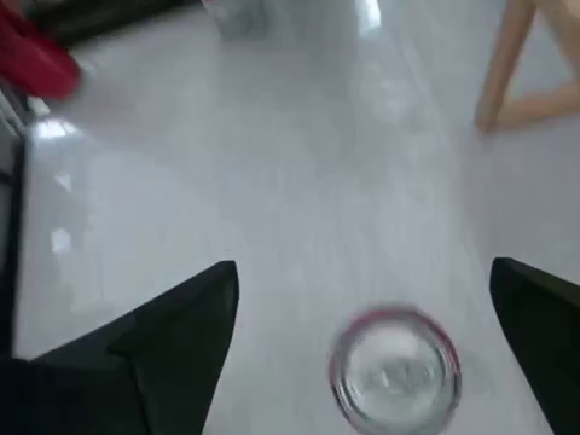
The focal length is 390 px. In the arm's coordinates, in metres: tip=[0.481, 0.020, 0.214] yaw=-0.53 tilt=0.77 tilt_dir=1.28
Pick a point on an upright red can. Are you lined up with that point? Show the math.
Upright red can: pixel (395, 367)
Going straight down, the gripper lands at: (406, 344)
Error right in the image ≈ -0.009 m
Error up in the image ≈ -0.017 m
Image right, in the arm's axes = (cos(yaw), sin(yaw)) = (cos(-0.53), sin(-0.53)) = (0.863, -0.506)
Image up, in the arm's axes = (-sin(yaw), cos(yaw)) = (0.506, 0.863)
Move = error right × image right + error up × image up = -0.009 × (0.863, -0.506) + (-0.017) × (0.506, 0.863) = (-0.016, -0.010) m
New position = tip + move = (0.481, 0.020) + (-0.016, -0.010) = (0.465, 0.010) m
Distance to move = √((-0.016)² + (-0.010)²) = 0.019 m
Lined up (within 0.02 m)? 0.019 < 0.02, so yes
